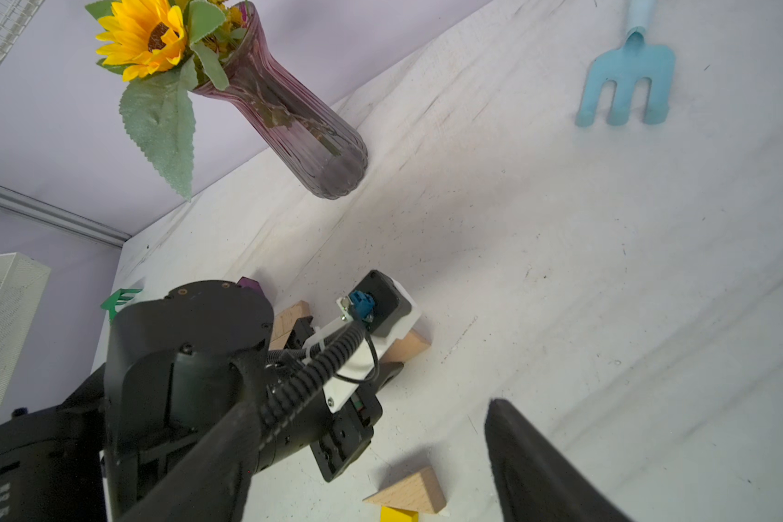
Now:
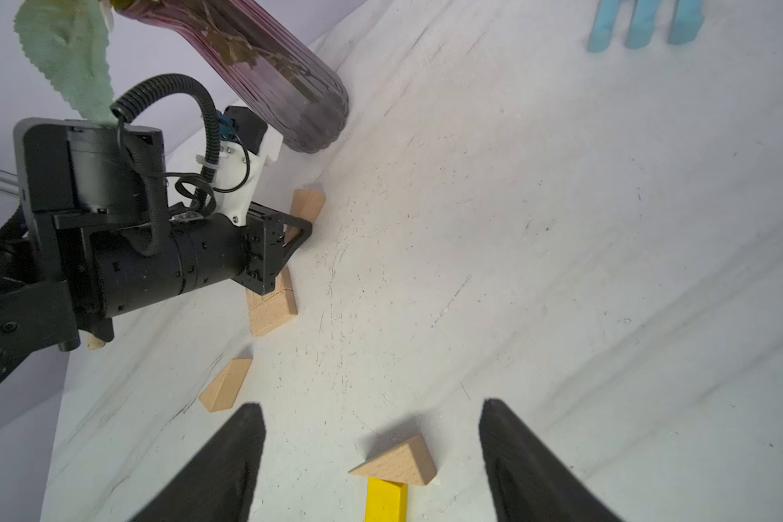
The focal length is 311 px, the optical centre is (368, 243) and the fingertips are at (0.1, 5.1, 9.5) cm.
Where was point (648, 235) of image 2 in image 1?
[633, 286]
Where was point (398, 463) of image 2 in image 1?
[409, 492]
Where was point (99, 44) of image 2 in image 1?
[186, 128]
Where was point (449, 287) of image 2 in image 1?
[457, 326]
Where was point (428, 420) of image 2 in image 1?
[438, 452]
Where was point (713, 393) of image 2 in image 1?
[696, 432]
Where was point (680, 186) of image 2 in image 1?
[659, 244]
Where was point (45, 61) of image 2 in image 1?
[141, 138]
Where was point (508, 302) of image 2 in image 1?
[510, 342]
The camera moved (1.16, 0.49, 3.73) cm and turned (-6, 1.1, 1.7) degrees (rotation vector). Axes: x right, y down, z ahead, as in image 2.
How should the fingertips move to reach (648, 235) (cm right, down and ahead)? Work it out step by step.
Match in image 1: (633, 286)
Lens distortion: small
Corrected for the turn = (633, 286) rotated by (6, -1.1, -1.7) degrees = (622, 245)
Parallax in x = 622 - 648 = -26 px
Pixels from centre = 622 - 368 = 254 px
Depth = (focal length * move right - pixels from centre * move ahead) / parallax = (311 * 1.16 - 254 * 3.73) / (-26) = (360.76 - 947.42) / (-26) = -586.66 / (-26) = 22.6 cm
Right of the camera: about 20.5 cm
Down from the camera: about -0.5 cm
From the fingertips = (right, down, depth) - fingertips = (20.5, -0.5, 22.6) - (0.1, 5.1, 9.5) = (20.4, -5.6, 13.1) cm
Would the fingertips close on that exact spot? no
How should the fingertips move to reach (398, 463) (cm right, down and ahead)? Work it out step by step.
Match in image 1: (409, 492)
Lens distortion: small, but non-square pixels can throw off triangulation
Estimated depth: about 23.7 cm
Right of the camera: about 2.3 cm
Down from the camera: about 15.7 cm
From the fingertips = (right, down, depth) - fingertips = (2.3, 15.7, 23.7) - (0.1, 5.1, 9.5) = (2.2, 10.6, 14.2) cm
Would the fingertips close on that exact spot? no
